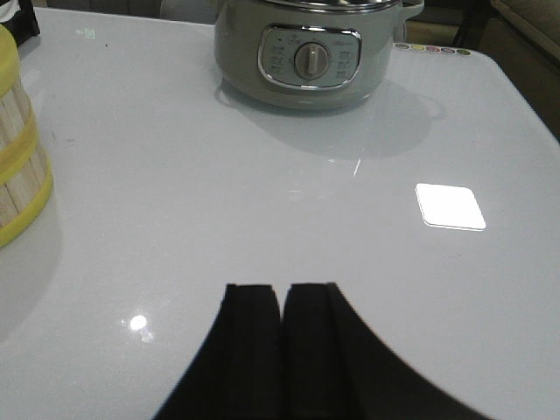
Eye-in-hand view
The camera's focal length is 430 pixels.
[request] what depth is pixel <409, 389> at
[reply] About 0.075m from the camera.
[request] what depth is pixel <449, 136> at
[reply] About 0.570m from the camera.
[request] what depth is pixel <79, 104> at
[reply] About 0.551m from the camera.
[request] what depth is pixel <494, 372> at
[reply] About 0.321m from the camera.
[request] what depth is pixel <402, 235> at
[reply] About 0.416m from the camera.
[request] what depth is pixel <395, 273> at
[reply] About 0.381m from the camera.
[request] How far from the camera would you say pixel <400, 111> is?
[reply] 0.610m from the camera.
